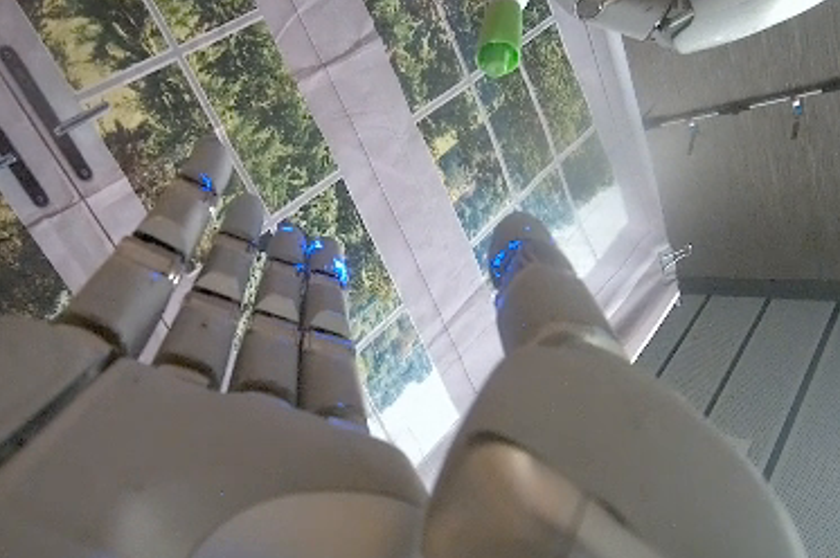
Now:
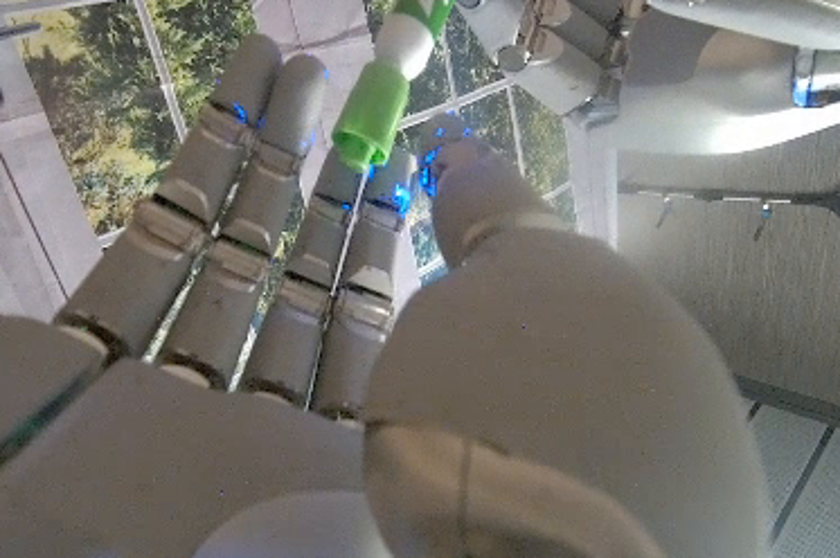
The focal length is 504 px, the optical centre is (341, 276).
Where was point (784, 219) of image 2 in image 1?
[819, 110]
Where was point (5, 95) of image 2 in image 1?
[93, 170]
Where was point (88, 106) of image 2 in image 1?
[159, 163]
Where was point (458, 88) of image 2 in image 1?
[468, 66]
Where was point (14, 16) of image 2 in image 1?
[88, 102]
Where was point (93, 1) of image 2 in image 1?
[146, 72]
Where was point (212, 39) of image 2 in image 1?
[248, 78]
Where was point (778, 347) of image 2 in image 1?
out of view
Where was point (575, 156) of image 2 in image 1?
[593, 100]
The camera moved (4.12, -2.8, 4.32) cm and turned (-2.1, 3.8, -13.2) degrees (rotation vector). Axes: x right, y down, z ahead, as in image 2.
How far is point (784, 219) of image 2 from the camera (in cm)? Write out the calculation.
Match in image 1: (819, 110)
Lens distortion: small, but non-square pixels can throw off triangulation
Depth ~ 153.5 cm
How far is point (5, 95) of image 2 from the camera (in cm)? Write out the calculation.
Match in image 1: (93, 170)
Lens distortion: small, but non-square pixels can throw off triangulation
Depth ~ 43.2 cm
